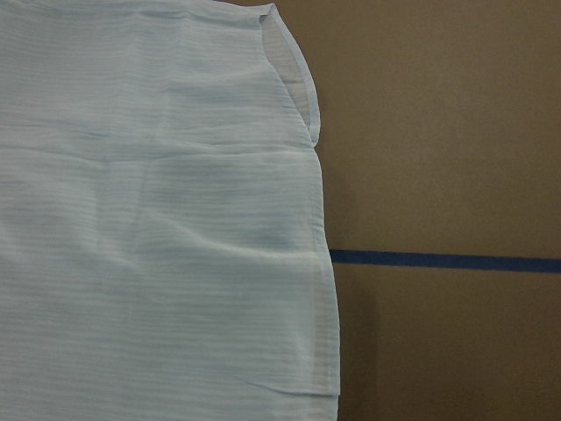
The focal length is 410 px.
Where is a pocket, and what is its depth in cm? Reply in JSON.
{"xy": [281, 52], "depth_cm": 36.9}
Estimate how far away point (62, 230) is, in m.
0.324
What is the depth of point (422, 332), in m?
0.267
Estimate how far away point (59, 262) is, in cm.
31.4
